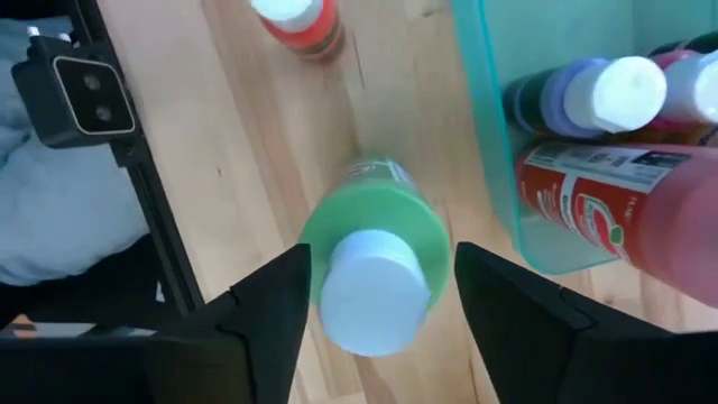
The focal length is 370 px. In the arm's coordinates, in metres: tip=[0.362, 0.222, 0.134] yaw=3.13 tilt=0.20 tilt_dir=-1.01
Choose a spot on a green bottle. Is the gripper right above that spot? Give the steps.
Green bottle: pixel (375, 235)
Where the gripper would land: (392, 261)
Offset right in the image ≈ -0.004 m
Offset up in the image ≈ 0.011 m
Image right, in the arm's axes = (cos(yaw), sin(yaw)) = (cos(3.13), sin(3.13)) = (-1.000, 0.012)
Image up, in the arm's axes = (-sin(yaw), cos(yaw)) = (-0.012, -1.000)
Move = offset right × image right + offset up × image up = -0.004 × (-1.000, 0.012) + 0.011 × (-0.012, -1.000) = (0.004, -0.011) m
Goal = tip + move = (0.362, 0.222) + (0.004, -0.011) = (0.366, 0.211) m
Length of the move = √(0.004² + (-0.011)²) = 0.012 m
Lined up (within 0.02 m)? 0.012 < 0.02, so yes
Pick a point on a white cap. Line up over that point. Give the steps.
White cap: pixel (375, 297)
Where the gripper would land: (392, 261)
Offset right in the image ≈ -0.004 m
Offset up in the image ≈ 0.000 m
Image right, in the arm's axes = (cos(yaw), sin(yaw)) = (cos(3.13), sin(3.13)) = (-1.000, 0.012)
Image up, in the arm's axes = (-sin(yaw), cos(yaw)) = (-0.012, -1.000)
Move = offset right × image right + offset up × image up = -0.004 × (-1.000, 0.012) + 0.000 × (-0.012, -1.000) = (0.004, 0.000) m
Goal = tip + move = (0.362, 0.222) + (0.004, 0.000) = (0.366, 0.222) m
Length of the move = √(0.004² + 0.000²) = 0.004 m
Lined up to begin with (within 0.02 m)? 0.004 < 0.02, so yes
